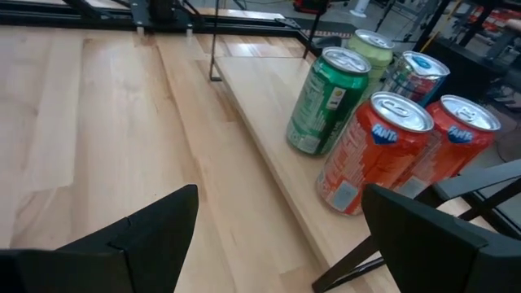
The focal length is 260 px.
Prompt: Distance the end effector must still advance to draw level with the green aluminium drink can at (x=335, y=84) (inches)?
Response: 7.1in

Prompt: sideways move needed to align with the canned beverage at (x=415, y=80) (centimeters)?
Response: 16.0cm to the right

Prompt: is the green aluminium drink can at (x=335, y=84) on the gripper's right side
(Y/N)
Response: Y

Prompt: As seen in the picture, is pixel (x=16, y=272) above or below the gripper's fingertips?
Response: below

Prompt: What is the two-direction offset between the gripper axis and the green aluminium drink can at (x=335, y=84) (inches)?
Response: 2.7in to the right and 0.9in up

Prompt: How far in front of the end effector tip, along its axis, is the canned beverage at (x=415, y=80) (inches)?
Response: 7.8in

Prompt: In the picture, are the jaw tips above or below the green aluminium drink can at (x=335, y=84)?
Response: below

